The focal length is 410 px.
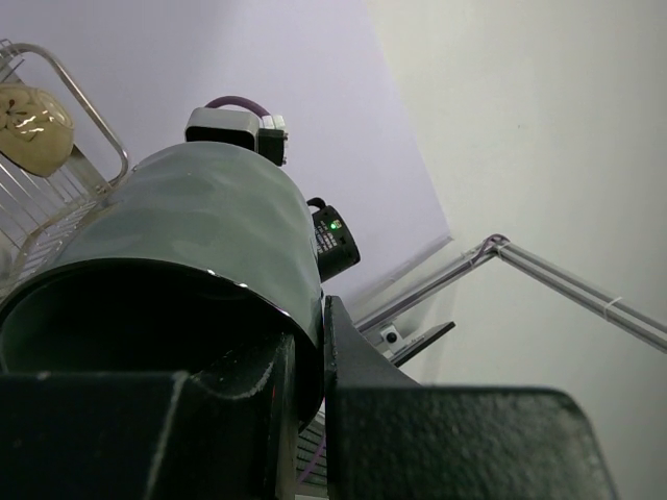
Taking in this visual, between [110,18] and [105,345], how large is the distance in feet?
2.175

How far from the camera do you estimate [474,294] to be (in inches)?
44.35

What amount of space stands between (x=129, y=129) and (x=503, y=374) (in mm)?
1228

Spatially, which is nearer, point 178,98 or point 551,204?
point 178,98

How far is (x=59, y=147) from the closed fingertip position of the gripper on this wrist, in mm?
469

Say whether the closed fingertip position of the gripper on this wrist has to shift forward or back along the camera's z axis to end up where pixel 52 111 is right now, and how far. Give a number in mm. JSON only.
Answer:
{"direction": "forward", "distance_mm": 313}

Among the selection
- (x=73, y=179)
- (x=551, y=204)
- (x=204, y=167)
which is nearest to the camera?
(x=204, y=167)

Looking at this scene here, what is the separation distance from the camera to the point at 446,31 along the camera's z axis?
0.825 metres

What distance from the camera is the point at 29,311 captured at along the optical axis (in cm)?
11.5

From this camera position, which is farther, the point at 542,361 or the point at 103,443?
the point at 542,361

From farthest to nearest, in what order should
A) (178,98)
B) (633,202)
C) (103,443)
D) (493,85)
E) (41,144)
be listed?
(633,202)
(493,85)
(178,98)
(41,144)
(103,443)

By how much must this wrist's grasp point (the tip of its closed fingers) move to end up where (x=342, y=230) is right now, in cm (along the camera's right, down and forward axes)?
(1.4, -3.6, 18.6)

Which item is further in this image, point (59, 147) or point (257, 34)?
point (257, 34)

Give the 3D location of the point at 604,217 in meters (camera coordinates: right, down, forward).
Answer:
(0.795, -0.104, 1.176)

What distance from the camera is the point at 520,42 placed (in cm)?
89.2

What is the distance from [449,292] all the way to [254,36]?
0.765m

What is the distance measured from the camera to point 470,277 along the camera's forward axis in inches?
43.25

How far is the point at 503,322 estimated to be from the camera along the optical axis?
3.953ft

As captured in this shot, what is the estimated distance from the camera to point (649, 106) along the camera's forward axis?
109.2 cm

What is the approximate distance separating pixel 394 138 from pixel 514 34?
1.185ft

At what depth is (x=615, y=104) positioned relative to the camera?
3.439 feet

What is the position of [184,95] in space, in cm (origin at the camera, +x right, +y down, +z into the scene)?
(-24.6, -26.4, 68.0)

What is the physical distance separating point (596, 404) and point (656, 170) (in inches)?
35.61

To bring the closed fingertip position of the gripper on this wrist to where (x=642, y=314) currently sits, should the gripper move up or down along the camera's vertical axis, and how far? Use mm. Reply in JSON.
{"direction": "down", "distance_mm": 74}

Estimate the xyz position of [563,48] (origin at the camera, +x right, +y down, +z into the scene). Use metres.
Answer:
(0.537, -0.474, 0.936)

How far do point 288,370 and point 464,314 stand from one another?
1132 millimetres

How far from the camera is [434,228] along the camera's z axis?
3.163ft
